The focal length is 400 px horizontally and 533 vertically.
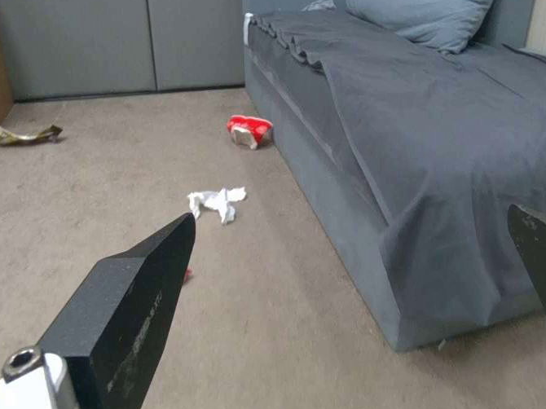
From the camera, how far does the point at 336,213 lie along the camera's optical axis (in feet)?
2.868

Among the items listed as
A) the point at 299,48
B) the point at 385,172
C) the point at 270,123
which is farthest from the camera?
the point at 270,123

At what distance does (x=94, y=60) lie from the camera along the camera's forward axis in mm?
1660

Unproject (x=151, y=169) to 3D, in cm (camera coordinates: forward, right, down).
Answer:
(119.8, -34.2, -7.5)

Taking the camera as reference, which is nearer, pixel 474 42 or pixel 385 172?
pixel 385 172

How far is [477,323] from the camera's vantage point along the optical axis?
563 millimetres

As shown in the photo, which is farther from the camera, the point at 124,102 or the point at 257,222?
the point at 124,102

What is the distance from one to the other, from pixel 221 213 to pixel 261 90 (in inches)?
21.34

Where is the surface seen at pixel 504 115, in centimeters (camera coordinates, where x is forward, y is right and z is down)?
(69.3, 42.8, -12.4)

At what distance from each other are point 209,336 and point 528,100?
718mm

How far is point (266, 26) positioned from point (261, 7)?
1.452ft

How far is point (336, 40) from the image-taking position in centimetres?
103.7

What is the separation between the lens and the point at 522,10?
1106 millimetres

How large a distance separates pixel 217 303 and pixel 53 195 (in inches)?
22.43

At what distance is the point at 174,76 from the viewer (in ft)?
5.760

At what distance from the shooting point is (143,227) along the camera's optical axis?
0.984 meters

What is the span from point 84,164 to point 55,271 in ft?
1.394

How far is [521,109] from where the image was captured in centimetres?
71.7

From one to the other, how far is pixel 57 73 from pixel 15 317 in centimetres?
108.8

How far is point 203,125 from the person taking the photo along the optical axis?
4.738ft

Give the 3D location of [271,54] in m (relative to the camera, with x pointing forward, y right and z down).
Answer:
(1.112, 0.001, -0.309)

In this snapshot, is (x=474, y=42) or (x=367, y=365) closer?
(x=367, y=365)

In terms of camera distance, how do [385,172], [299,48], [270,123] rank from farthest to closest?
[270,123] → [299,48] → [385,172]
